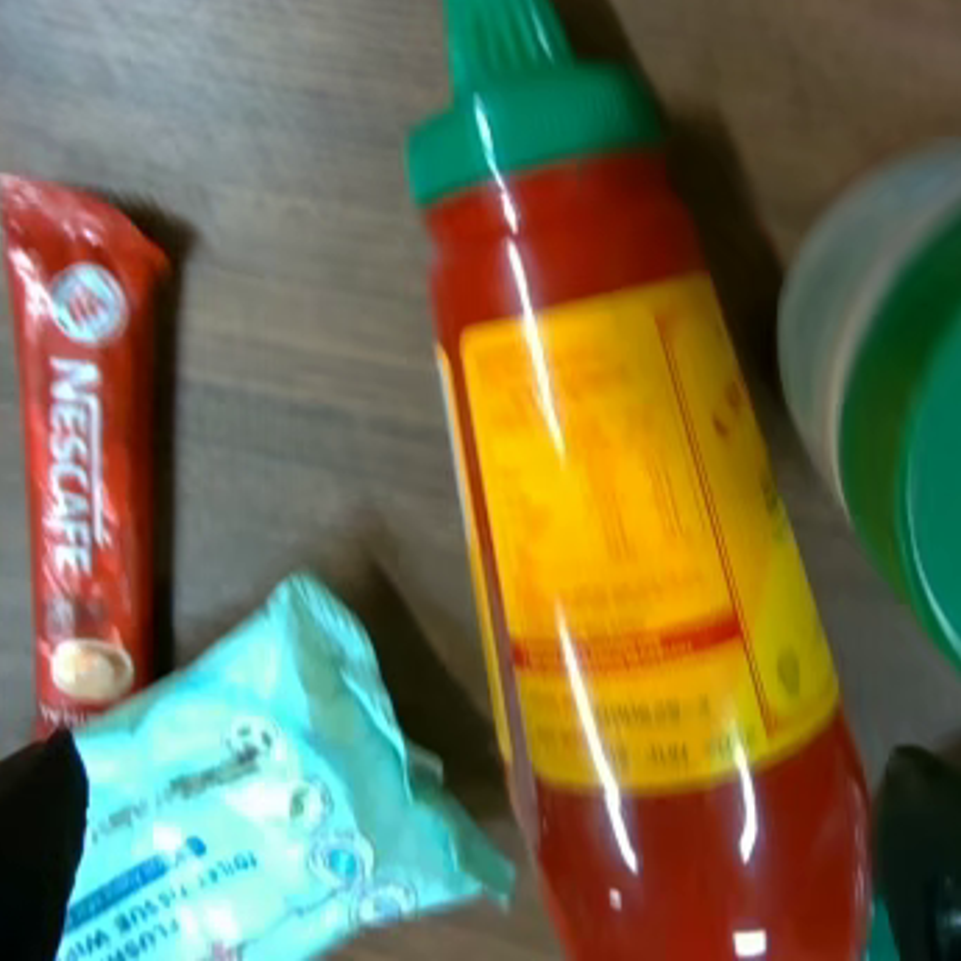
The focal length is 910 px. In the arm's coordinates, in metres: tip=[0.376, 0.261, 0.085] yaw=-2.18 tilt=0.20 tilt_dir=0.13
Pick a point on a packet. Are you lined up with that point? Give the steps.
Packet: pixel (279, 837)
Spot straight below the gripper: (520, 606)
Gap right in the image ≈ -0.050 m
Gap up in the image ≈ -0.064 m
Image right, in the arm's axes = (cos(yaw), sin(yaw)) = (cos(-2.18), sin(-2.18)) = (-0.572, -0.820)
Image up, in the arm's axes = (-sin(yaw), cos(yaw)) = (0.820, -0.572)
Move = gap right · image right + gap up · image up = -0.050 · (-0.572, -0.820) + (-0.064) · (0.820, -0.572) = (-0.024, 0.078) m
New position = tip + move = (0.376, 0.261) + (-0.024, 0.078) = (0.352, 0.339) m
Length of the move = √((-0.024)² + 0.078²) = 0.082 m
Lined up (within 0.02 m)? 0.082 ≥ 0.02, so no
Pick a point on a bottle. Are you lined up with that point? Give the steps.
Bottle: pixel (675, 742)
Spot straight below the gripper: (520, 606)
Gap right in the image ≈ 0.024 m
Gap up in the image ≈ -0.016 m
Image right, in the arm's axes = (cos(yaw), sin(yaw)) = (cos(-2.18), sin(-2.18)) = (-0.572, -0.820)
Image up, in the arm's axes = (-sin(yaw), cos(yaw)) = (0.820, -0.572)
Move = gap right · image right + gap up · image up = 0.024 · (-0.572, -0.820) + (-0.016) · (0.820, -0.572) = (-0.027, -0.011) m
New position = tip + move = (0.376, 0.261) + (-0.027, -0.011) = (0.349, 0.250) m
Length of the move = √((-0.027)² + (-0.011)²) = 0.029 m
Lined up (within 0.02 m)? 0.029 ≥ 0.02, so no
